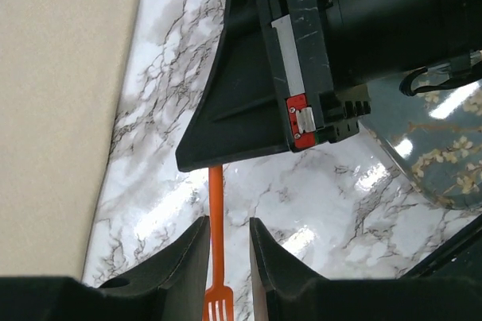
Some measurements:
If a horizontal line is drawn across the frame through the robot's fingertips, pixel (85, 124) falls above it.
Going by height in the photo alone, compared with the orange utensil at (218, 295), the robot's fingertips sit higher.
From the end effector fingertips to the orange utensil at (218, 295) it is 7cm.
